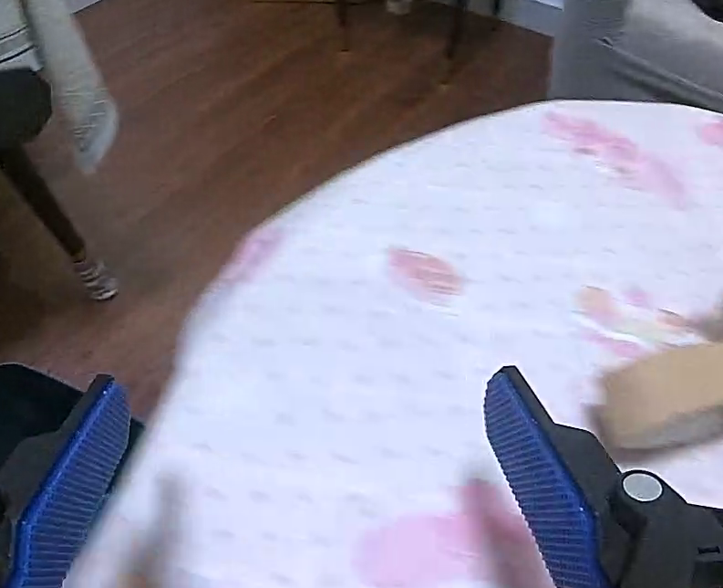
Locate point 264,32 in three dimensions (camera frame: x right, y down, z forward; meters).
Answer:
(-0.268, -0.742, 1.457)

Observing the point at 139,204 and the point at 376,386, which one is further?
the point at 139,204

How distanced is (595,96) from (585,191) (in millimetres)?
818

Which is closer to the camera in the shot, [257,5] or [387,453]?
[387,453]

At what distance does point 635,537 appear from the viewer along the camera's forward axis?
0.238 ft

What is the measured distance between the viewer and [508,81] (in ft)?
4.25

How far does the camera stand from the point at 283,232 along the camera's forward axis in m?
0.22

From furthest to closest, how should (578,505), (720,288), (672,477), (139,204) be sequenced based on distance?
1. (139,204)
2. (720,288)
3. (672,477)
4. (578,505)

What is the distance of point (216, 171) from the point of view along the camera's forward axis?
105.3 cm

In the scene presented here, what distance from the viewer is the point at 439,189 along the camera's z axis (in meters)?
0.23

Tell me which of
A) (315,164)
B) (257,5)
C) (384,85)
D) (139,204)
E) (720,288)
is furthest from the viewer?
(257,5)

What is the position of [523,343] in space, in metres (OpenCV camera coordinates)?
(0.055, 0.018, 0.185)

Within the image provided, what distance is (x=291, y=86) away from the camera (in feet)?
4.13

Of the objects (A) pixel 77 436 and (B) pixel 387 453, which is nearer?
(A) pixel 77 436

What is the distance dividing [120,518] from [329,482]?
0.06m

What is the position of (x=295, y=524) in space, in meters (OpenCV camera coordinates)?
(-0.017, 0.064, 0.144)

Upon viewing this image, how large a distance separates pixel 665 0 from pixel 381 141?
655mm

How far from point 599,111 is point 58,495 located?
0.30m

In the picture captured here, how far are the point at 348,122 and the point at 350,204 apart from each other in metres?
0.99

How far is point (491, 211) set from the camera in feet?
0.74

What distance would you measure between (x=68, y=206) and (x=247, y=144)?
1.276 feet

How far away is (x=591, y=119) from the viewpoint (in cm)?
27.1

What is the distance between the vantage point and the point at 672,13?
2.631ft
